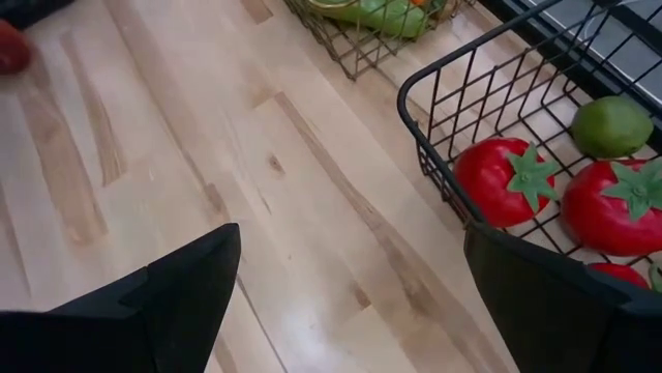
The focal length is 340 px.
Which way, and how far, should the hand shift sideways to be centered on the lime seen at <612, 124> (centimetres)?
It's 20.7 centimetres to the right.

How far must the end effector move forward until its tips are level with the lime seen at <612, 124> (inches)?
Approx. 6.3 inches.

